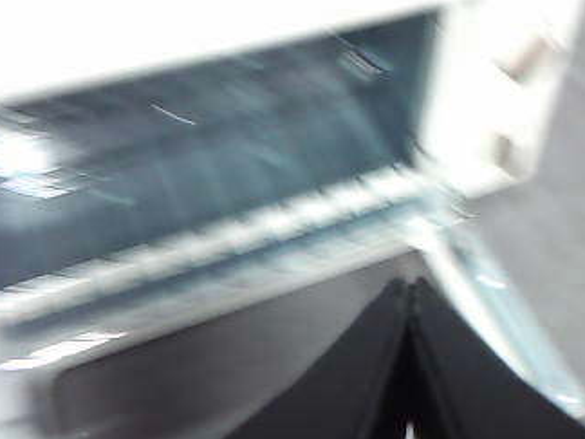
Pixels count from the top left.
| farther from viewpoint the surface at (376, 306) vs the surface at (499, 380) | the surface at (376, 306) |
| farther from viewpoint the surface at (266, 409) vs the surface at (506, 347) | the surface at (506, 347) |
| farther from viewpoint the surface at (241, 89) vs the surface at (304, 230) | the surface at (241, 89) |
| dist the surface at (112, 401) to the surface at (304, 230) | 5.5 inches |
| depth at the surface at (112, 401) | 19.0 inches |
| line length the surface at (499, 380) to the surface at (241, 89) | 19.4 inches |
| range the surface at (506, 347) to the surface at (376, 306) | 13.8 inches |
